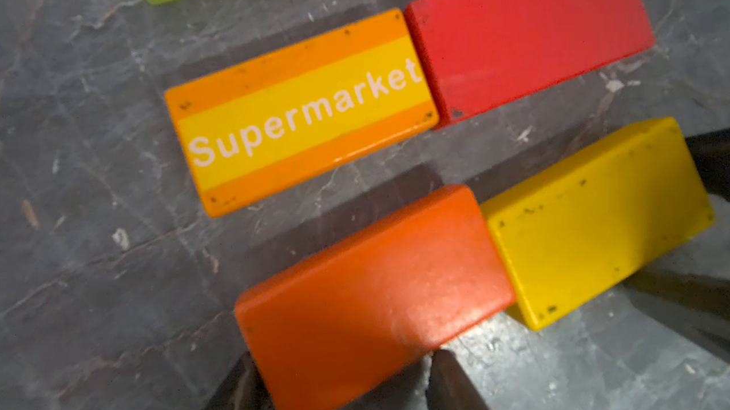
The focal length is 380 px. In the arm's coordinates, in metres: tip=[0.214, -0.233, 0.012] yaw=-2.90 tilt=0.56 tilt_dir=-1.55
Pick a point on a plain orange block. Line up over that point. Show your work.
Plain orange block: at (375, 306)
Where the gripper would land: (341, 379)
Gap right in the image ~ 0.006 m
Gap up in the image ~ 0.019 m
Image right, in the arm's axes = (cos(yaw), sin(yaw)) = (cos(-2.90), sin(-2.90)) = (-0.971, -0.239)
Image up, in the arm's axes = (-sin(yaw), cos(yaw)) = (0.239, -0.971)
Move = gap right * image right + gap up * image up = 0.006 * (-0.971, -0.239) + 0.019 * (0.239, -0.971) = (-0.001, -0.020) m
Target = tip + move = (0.214, -0.233) + (-0.001, -0.020) = (0.213, -0.253) m
Distance to move = sqrt((-0.001)**2 + (-0.020)**2) = 0.02002 m
Lined up before moving (within 0.02 m)? 0.02002 >= 0.02, so no
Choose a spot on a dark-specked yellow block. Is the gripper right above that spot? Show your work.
Dark-specked yellow block: at (602, 218)
Where the gripper would land: (341, 379)
Gap right in the image ~ 0.065 m
Gap up in the image ~ 0.038 m
Image right, in the arm's axes = (cos(yaw), sin(yaw)) = (cos(-2.90), sin(-2.90)) = (-0.971, -0.239)
Image up, in the arm's axes = (-sin(yaw), cos(yaw)) = (0.239, -0.971)
Move = gap right * image right + gap up * image up = 0.065 * (-0.971, -0.239) + 0.038 * (0.239, -0.971) = (-0.054, -0.052) m
Target = tip + move = (0.214, -0.233) + (-0.054, -0.052) = (0.160, -0.285) m
Distance to move = sqrt((-0.054)**2 + (-0.052)**2) = 0.075 m
Lined up (within 0.02 m)? 0.075 >= 0.02, so no
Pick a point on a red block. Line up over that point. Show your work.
Red block: at (529, 26)
Where the gripper would land: (341, 379)
Gap right in the image ~ 0.046 m
Gap up in the image ~ 0.082 m
Image right, in the arm's axes = (cos(yaw), sin(yaw)) = (cos(-2.90), sin(-2.90)) = (-0.971, -0.239)
Image up, in the arm's axes = (-sin(yaw), cos(yaw)) = (0.239, -0.971)
Move = gap right * image right + gap up * image up = 0.046 * (-0.971, -0.239) + 0.082 * (0.239, -0.971) = (-0.025, -0.091) m
Target = tip + move = (0.214, -0.233) + (-0.025, -0.091) = (0.189, -0.324) m
Distance to move = sqrt((-0.025)**2 + (-0.091)**2) = 0.094 m
Lined up before moving (within 0.02 m)? 0.094 >= 0.02, so no
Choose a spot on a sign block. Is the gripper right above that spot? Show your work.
Sign block: at (297, 116)
Where the gripper would land: (341, 379)
Gap right in the image ~ -0.012 m
Gap up in the image ~ 0.060 m
Image right, in the arm's axes = (cos(yaw), sin(yaw)) = (cos(-2.90), sin(-2.90)) = (-0.971, -0.239)
Image up, in the arm's axes = (-sin(yaw), cos(yaw)) = (0.239, -0.971)
Move = gap right * image right + gap up * image up = -0.012 * (-0.971, -0.239) + 0.060 * (0.239, -0.971) = (0.026, -0.055) m
Target = tip + move = (0.214, -0.233) + (0.026, -0.055) = (0.240, -0.288) m
Distance to move = sqrt(0.026**2 + (-0.055)**2) = 0.061 m
Lined up (within 0.02 m)? 0.061 >= 0.02, so no
